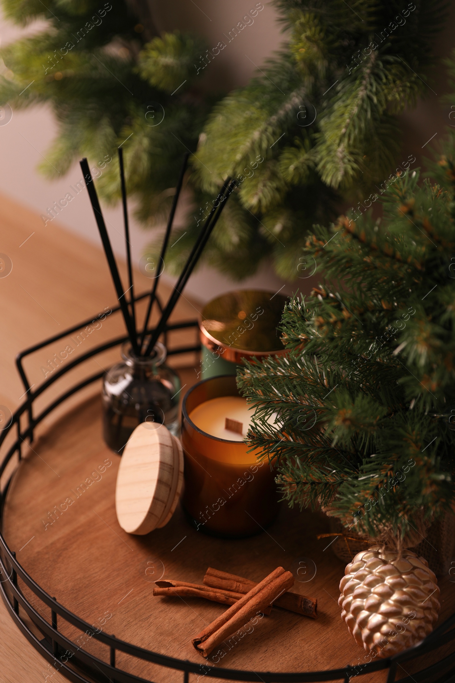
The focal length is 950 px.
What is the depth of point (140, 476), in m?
0.736
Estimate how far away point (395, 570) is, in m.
0.649
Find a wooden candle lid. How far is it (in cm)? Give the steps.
Location: (148, 479)
Opposite edges: (138, 534), (159, 425)
Span in pixels = sqrt((159 - 138)**2 + (534 - 425)**2) = 111 px
Actual span ~ 8.6 cm
Depth = focal length * actual span / span in pixels = 950 * 8.6 / 111 = 73.6 cm
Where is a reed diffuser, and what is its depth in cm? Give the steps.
Location: (143, 347)
Opposite edges: (119, 453), (187, 156)
Span in pixels = sqrt((187 - 119)**2 + (453 - 156)**2) = 305 px
Actual span ~ 26.2 cm
Depth = focal length * actual span / span in pixels = 950 * 26.2 / 305 = 81.6 cm
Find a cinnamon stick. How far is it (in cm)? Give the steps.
Location: (247, 584)
Opposite edges: (205, 574), (316, 609)
Span in pixels = sqrt((316 - 205)**2 + (609 - 574)**2) = 116 px
Actual span ~ 8.6 cm
Depth = focal length * actual span / span in pixels = 950 * 8.6 / 116 = 70.4 cm
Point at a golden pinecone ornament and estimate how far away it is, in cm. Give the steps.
Location: (389, 600)
Opposite edges: (378, 546), (395, 653)
Span in pixels = sqrt((395 - 378)**2 + (653 - 546)**2) = 108 px
Actual span ~ 7.3 cm
Depth = focal length * actual span / span in pixels = 950 * 7.3 / 108 = 64.2 cm
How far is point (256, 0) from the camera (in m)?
0.869
